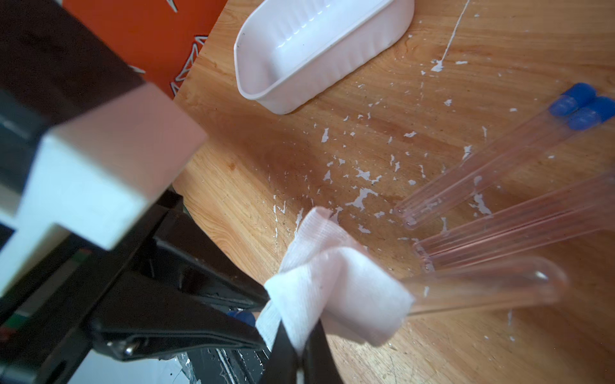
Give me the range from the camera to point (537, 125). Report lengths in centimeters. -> 18.0 centimeters
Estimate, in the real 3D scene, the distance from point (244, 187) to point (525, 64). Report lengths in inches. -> 13.6 inches
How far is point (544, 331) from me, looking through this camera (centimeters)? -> 15.0 centimeters
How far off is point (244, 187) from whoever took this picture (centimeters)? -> 34.4 centimeters
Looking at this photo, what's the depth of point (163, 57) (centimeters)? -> 56.6 centimeters
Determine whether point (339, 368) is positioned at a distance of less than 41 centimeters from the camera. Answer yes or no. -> yes
